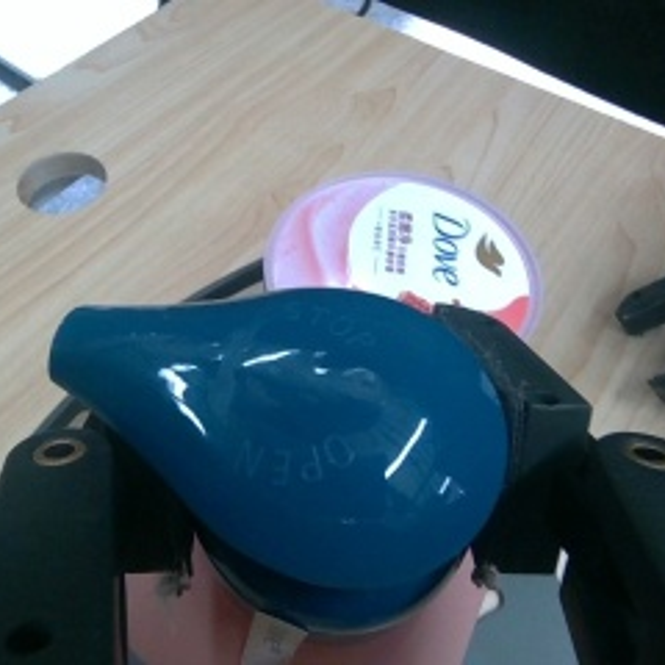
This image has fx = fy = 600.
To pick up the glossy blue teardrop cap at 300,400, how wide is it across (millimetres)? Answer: Approximately 47 mm.
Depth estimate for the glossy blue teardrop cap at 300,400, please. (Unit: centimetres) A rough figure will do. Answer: Roughly 7 cm from the viewpoint.
